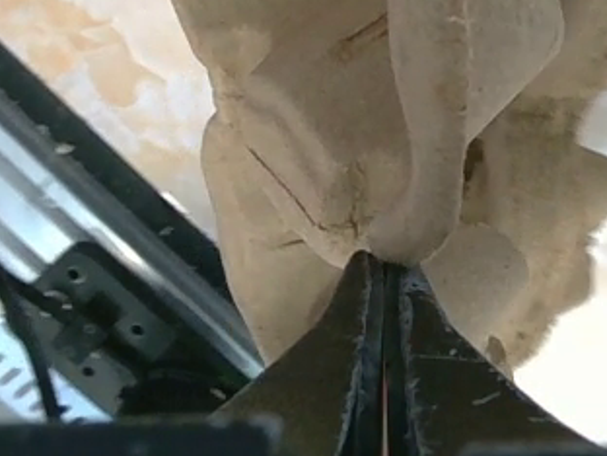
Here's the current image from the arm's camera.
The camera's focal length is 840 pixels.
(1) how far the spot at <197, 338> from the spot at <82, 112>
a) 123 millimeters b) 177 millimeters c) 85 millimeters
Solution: a) 123 millimeters
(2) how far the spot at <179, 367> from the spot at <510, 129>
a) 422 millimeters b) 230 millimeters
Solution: b) 230 millimeters
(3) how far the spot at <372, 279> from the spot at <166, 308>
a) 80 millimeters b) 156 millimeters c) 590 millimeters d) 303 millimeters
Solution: d) 303 millimeters
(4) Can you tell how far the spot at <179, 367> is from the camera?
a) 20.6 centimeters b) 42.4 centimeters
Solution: b) 42.4 centimeters
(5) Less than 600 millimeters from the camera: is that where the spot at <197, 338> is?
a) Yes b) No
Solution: a) Yes
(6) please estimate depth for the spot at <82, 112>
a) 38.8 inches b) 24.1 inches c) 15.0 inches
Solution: c) 15.0 inches
